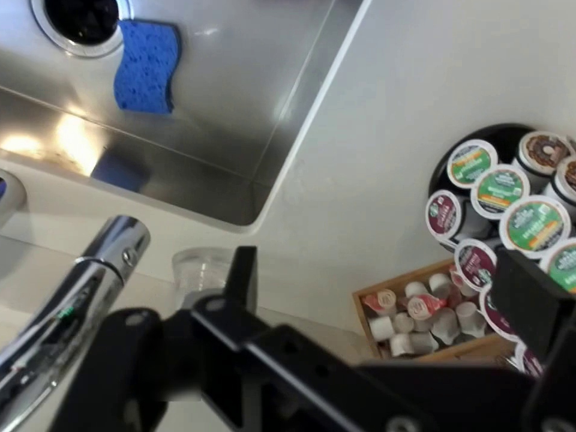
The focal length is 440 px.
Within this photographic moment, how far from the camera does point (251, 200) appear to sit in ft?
2.000

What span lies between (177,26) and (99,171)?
0.212 meters

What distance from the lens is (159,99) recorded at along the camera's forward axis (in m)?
0.611

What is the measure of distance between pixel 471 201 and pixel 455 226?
0.090 feet

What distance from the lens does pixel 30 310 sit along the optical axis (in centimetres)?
48.7

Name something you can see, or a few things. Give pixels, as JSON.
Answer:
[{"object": "black wire rack", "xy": [507, 138]}]

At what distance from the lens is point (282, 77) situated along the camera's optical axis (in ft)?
1.980

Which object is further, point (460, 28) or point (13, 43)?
point (13, 43)

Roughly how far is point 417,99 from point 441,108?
0.029m

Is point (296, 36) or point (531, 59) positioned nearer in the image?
point (531, 59)

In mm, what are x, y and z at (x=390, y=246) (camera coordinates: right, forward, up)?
(128, 548, -38)

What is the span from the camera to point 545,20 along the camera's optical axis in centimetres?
41.9

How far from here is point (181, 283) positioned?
0.499 metres

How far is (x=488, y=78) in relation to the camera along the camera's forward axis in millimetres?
445

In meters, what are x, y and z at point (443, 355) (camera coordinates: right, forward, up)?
(0.163, 0.459, -0.146)

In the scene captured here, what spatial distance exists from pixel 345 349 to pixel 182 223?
27.5 cm

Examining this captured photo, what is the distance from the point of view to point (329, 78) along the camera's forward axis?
1.449 feet

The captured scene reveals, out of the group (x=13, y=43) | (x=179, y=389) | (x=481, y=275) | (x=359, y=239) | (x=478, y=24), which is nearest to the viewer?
(x=179, y=389)
